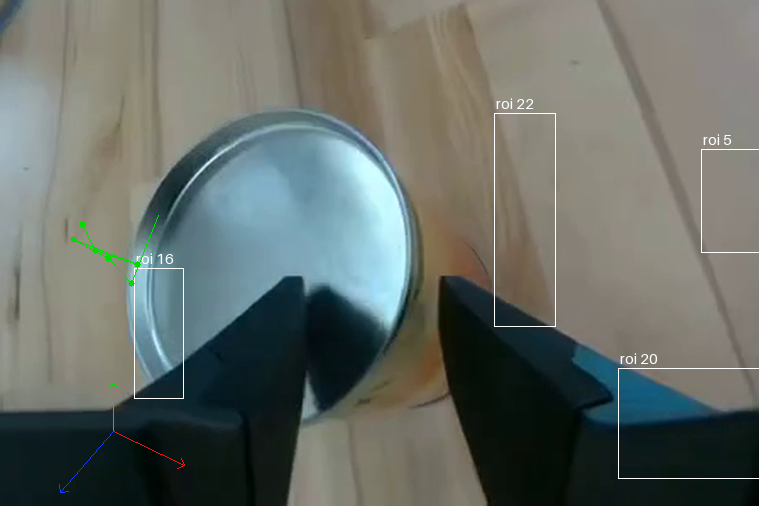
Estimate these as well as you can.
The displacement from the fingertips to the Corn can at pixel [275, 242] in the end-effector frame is 19 millimeters left, 13 millimeters up and 1 millimeter back.
